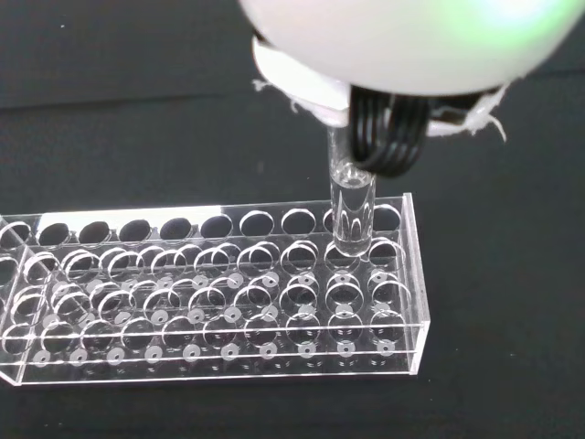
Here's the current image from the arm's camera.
Okay, the spot at 312,267 versus the spot at 511,94: which one's closer to the camera?
The closer one is the spot at 312,267.
Okay, the spot at 528,154 versus the spot at 211,405: which one's closer to the camera?
The closer one is the spot at 211,405.
What's the range from the camera to the spot at 160,222? (Unit: cm)
It's roughly 38.0 cm from the lens.
What's the 3D distance the spot at 160,222 to the spot at 211,405? (Unit: cm)
12.6 cm or so.
I want to know how far the spot at 313,219 is from the camera. (Unit: cm)
38.4 cm.
Q: distance between the spot at 511,94 and the spot at 313,219? (Unit: cm)
approx 20.3 cm
depth from camera for the spot at 274,208
(Unit: cm)
36.7 cm.
